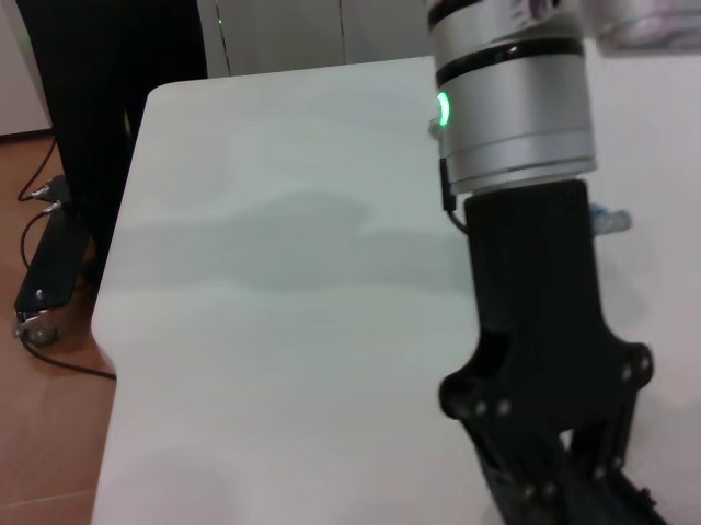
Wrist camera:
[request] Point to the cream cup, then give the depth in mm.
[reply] I don't see the cream cup anywhere in the frame.
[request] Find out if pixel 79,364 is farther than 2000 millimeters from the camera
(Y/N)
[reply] N
